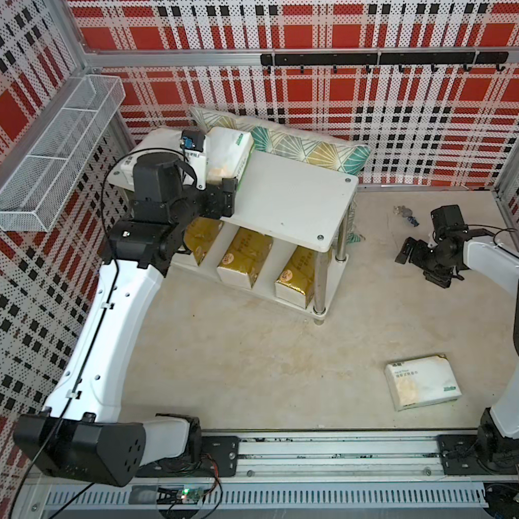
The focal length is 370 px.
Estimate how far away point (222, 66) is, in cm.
96.1
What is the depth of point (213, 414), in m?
0.826
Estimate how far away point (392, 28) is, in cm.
88.3
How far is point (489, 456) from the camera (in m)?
0.673
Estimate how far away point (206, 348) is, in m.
0.901
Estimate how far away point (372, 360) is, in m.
0.877
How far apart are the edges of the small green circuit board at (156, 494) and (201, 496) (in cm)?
10.8
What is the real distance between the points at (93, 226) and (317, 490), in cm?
81.8
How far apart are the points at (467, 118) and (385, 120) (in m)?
0.236
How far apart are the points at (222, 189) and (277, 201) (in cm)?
13.2
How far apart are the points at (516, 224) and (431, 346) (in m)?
0.555
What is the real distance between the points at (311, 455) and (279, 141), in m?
0.663
